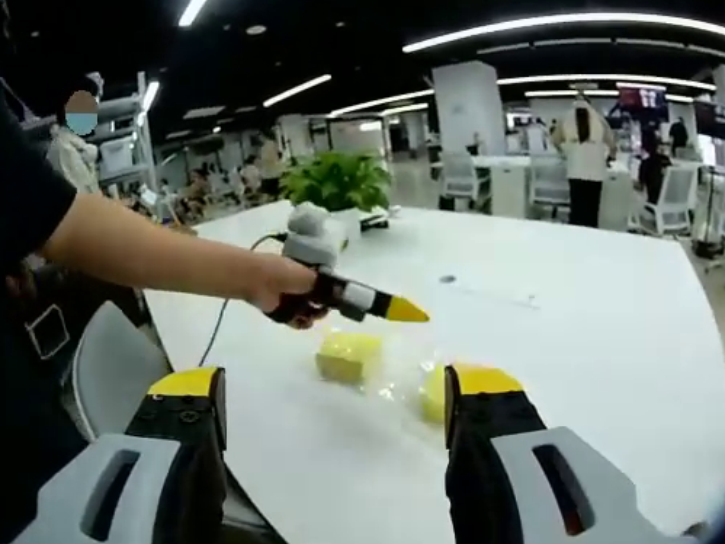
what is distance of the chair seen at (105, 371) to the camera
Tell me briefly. 12.4 inches or so.
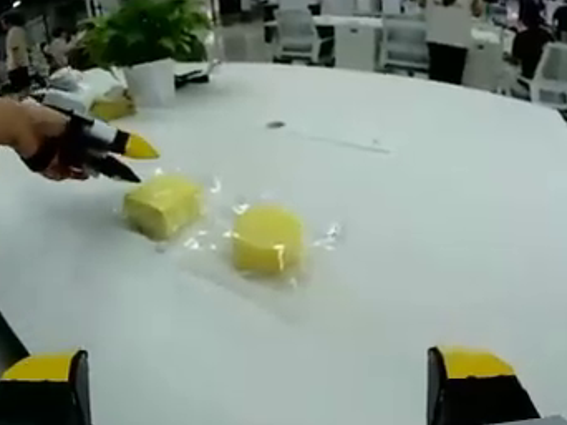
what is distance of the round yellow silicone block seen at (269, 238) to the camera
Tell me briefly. 13.7 inches or so.
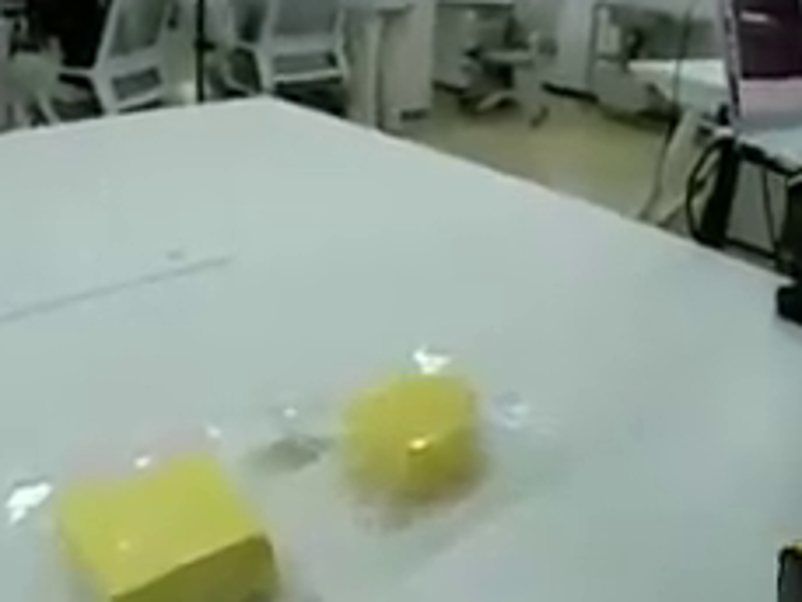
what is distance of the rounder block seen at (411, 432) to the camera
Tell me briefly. 15.6 inches or so.
